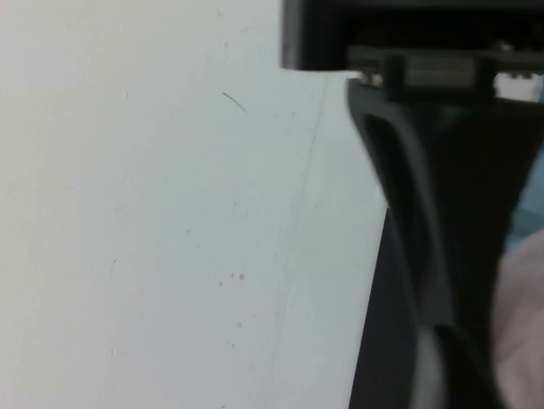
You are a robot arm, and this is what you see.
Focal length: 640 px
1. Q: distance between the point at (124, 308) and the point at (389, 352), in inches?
Approximately 9.6 inches.
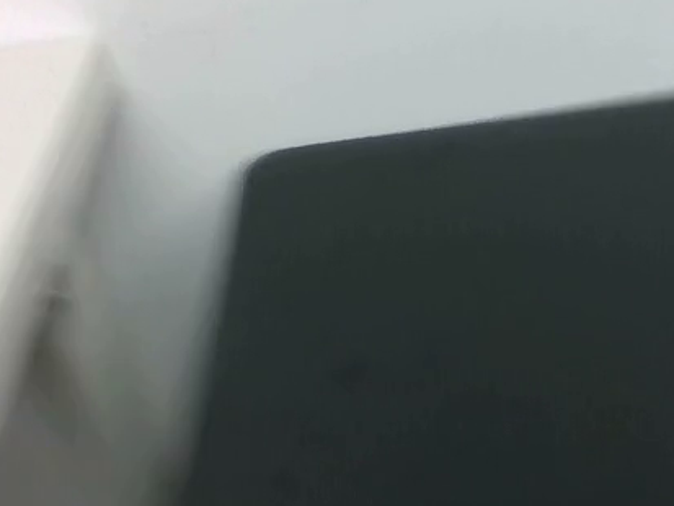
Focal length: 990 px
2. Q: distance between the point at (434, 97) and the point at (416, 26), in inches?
Approximately 1.9 inches.
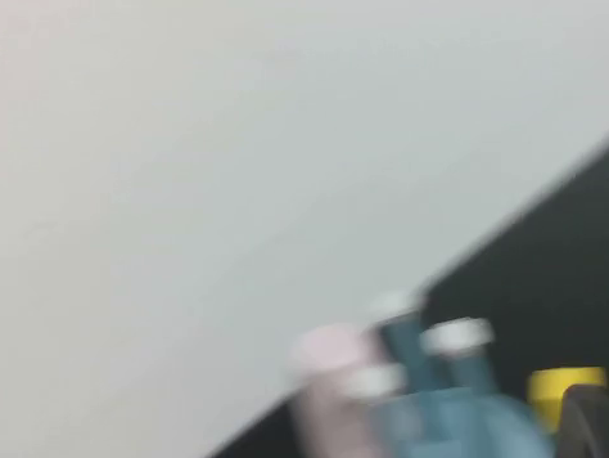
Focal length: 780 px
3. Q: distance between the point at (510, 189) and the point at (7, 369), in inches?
Approximately 23.1 inches.
